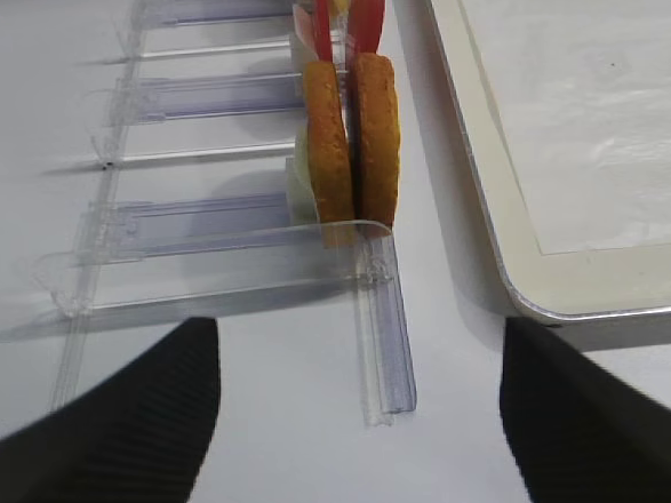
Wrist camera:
lateral offset of the brown domed bun at pixel (374, 94) from the gripper fingers? right: 0.008 m
The brown domed bun at pixel (374, 94) — how far ahead of the fingertips along the approach axis? roughly 0.164 m
In the hand cam, gripper up or down to aim squarely at the brown domed bun at pixel (374, 94)? up
